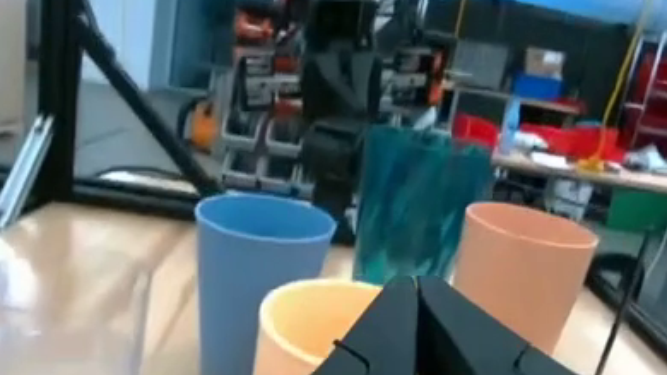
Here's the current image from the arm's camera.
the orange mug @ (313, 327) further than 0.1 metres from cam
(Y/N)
Y

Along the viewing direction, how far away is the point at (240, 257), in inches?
11.5 inches

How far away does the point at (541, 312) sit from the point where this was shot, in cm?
29.7 centimetres

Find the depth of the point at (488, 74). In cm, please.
444.6 centimetres

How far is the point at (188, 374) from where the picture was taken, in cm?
34.3 centimetres

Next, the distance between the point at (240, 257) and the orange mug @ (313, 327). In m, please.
0.053 metres

